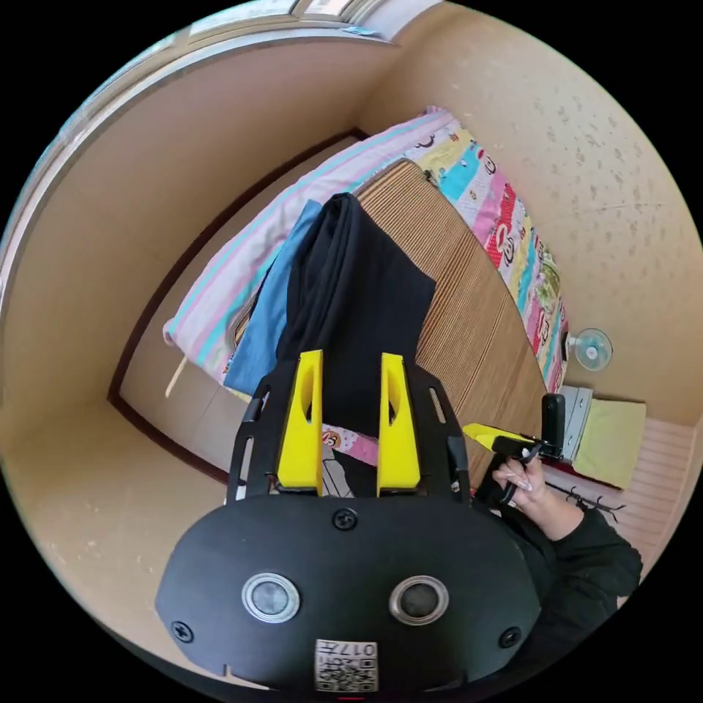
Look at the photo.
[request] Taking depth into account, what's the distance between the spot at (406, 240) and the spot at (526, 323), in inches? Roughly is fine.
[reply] Roughly 38 in in a straight line.
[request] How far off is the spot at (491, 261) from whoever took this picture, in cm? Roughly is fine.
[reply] It's roughly 79 cm from the lens.
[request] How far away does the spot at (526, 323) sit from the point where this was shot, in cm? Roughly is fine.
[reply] That's 99 cm.
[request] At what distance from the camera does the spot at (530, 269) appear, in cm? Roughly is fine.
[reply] Estimated at 99 cm.
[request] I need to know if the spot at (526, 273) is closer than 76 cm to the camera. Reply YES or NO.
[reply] NO
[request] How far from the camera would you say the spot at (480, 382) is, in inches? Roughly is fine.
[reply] Roughly 32 in.
